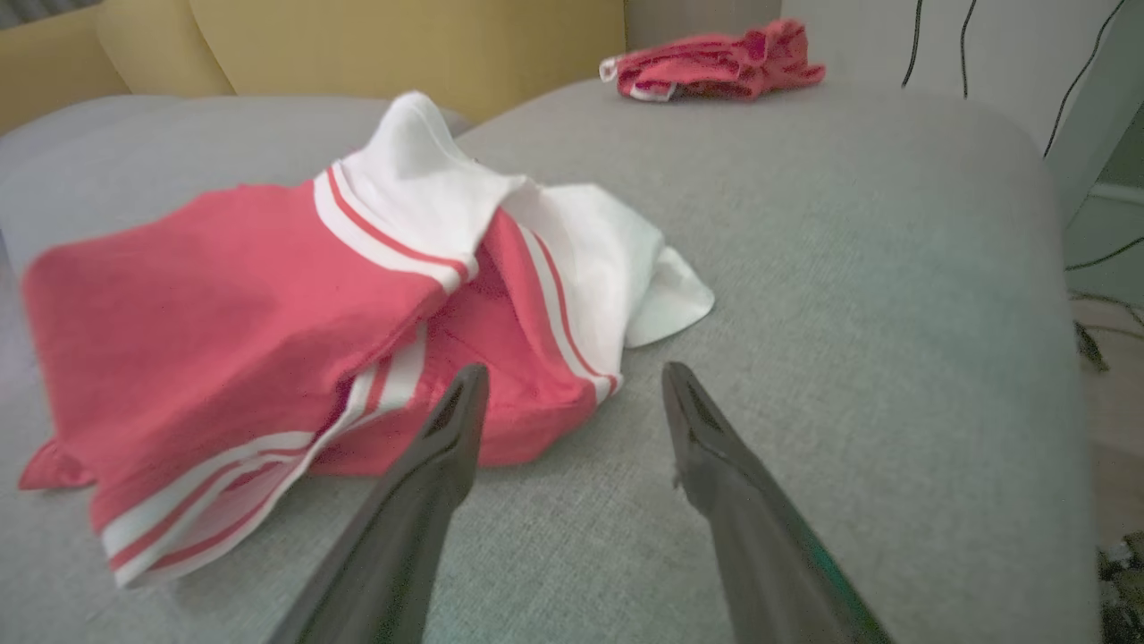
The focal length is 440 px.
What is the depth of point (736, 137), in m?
0.321
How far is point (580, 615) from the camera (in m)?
0.113
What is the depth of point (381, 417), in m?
0.129
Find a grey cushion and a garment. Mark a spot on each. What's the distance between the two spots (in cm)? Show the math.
Grey cushion: at (852, 204), depth ≈ 23.9 cm
Garment: at (720, 65), depth ≈ 35.4 cm
Offset in the image plane ≈ 15.4 cm
Depth offset = 35.4 - 23.9 = 11.5 cm
Total distance = sqrt(offset in the image plane^2 + depth offset^2) = sqrt(15.4^2 + 11.5^2) = 19.2 cm
